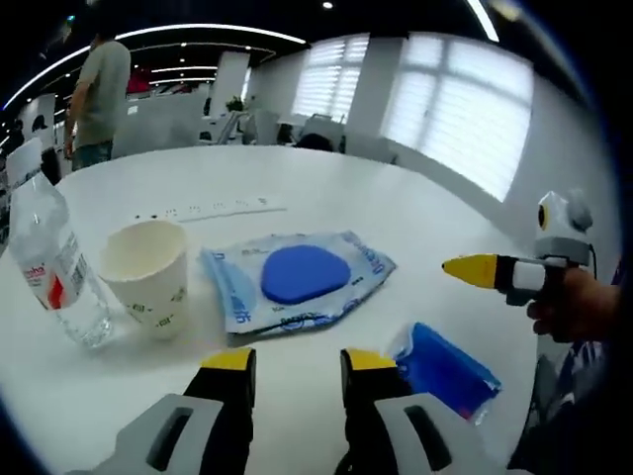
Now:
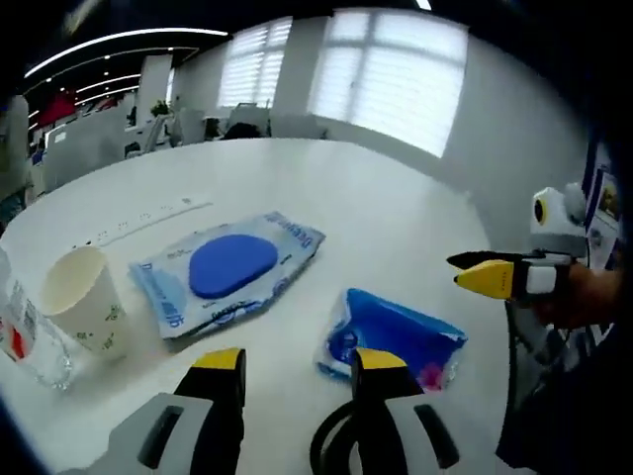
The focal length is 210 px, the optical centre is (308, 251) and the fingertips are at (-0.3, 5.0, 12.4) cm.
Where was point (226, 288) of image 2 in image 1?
[297, 296]
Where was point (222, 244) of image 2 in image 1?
[297, 253]
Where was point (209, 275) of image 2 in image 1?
[282, 280]
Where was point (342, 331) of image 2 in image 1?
[401, 361]
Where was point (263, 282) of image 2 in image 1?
[333, 298]
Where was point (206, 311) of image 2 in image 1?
[275, 315]
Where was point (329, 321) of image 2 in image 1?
[390, 349]
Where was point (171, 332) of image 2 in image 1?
[237, 327]
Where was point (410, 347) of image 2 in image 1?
[453, 389]
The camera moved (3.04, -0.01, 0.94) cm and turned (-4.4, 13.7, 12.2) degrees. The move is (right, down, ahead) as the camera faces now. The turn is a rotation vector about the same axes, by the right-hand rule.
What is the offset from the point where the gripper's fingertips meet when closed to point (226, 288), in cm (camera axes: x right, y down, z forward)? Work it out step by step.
In image 1: (297, 296)
Lens distortion: too large to triangulate
Depth ≈ 19.2 cm
Right of the camera ≈ -8.0 cm
Down from the camera ≈ 3.6 cm
From the fingertips = (right, down, depth) − fingertips = (-8.0, 3.6, 19.2) − (-0.3, 5.0, 12.4) = (-7.7, -1.4, 6.8) cm
Between the fingers? no
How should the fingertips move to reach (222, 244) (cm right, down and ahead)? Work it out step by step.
In image 1: (297, 253)
Lens distortion: too large to triangulate
Depth ≈ 23.9 cm
Right of the camera ≈ -10.4 cm
Down from the camera ≈ -0.8 cm
From the fingertips = (right, down, depth) − fingertips = (-10.4, -0.8, 23.9) − (-0.3, 5.0, 12.4) = (-10.1, -5.8, 11.5) cm
Between the fingers? no
